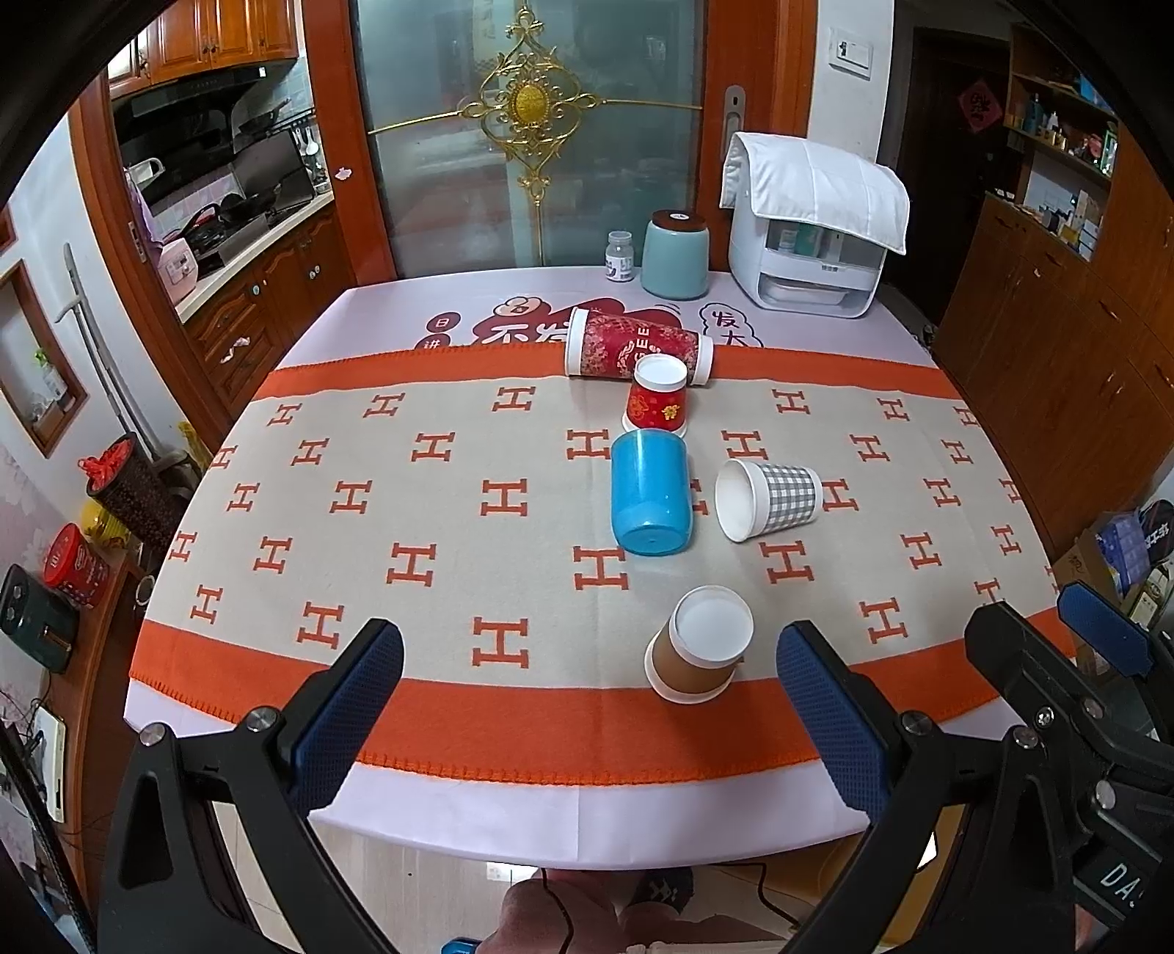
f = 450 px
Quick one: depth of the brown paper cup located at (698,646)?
Approximately 28.7 centimetres.
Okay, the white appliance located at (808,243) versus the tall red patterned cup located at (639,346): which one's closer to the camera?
The tall red patterned cup.
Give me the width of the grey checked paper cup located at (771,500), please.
Approximately 6.7 centimetres.
